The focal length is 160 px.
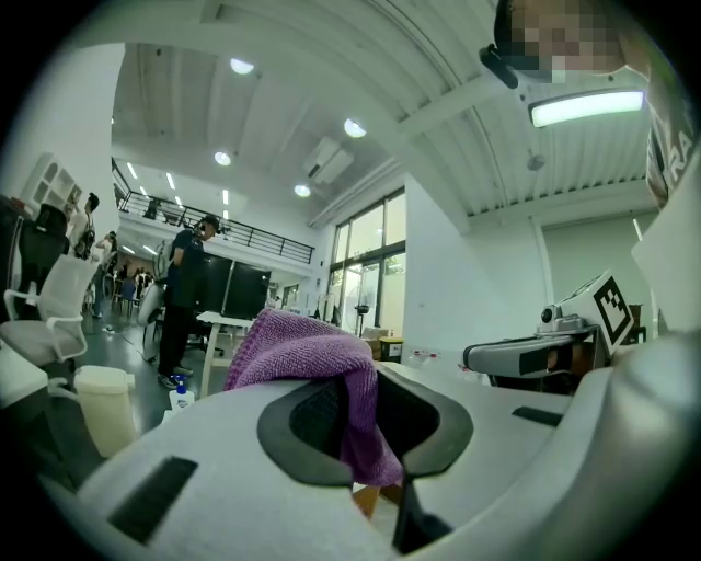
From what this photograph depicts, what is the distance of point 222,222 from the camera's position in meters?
4.91

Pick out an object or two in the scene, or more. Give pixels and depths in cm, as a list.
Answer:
- purple cloth (310, 342): 7.8 cm

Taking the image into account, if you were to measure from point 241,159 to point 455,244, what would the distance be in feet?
24.55

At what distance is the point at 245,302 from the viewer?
128.4cm

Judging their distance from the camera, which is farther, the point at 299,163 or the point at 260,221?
the point at 260,221

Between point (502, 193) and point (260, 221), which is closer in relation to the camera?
point (502, 193)

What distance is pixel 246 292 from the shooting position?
51.30 inches

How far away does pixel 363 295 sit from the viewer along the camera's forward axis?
4616 millimetres

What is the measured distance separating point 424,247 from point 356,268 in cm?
240.4

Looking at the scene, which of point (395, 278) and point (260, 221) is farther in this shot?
point (260, 221)

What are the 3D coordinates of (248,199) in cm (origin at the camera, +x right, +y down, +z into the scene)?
(-421.0, -313.2, 537.0)

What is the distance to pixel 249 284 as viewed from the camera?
4.340 ft

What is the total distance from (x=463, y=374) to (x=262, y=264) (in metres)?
6.37

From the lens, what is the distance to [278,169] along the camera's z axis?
5215 millimetres

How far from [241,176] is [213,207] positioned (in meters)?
1.58

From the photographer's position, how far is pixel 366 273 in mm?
4725

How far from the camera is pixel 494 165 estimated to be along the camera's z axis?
54.31 inches

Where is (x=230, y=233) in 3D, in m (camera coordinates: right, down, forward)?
(-4.617, -1.715, 5.086)
